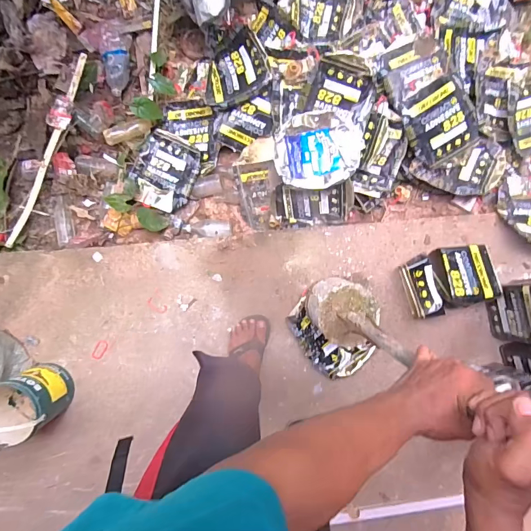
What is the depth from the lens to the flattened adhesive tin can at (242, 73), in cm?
123.3
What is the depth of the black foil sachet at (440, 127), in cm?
119.1
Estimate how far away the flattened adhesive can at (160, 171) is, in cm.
132.4
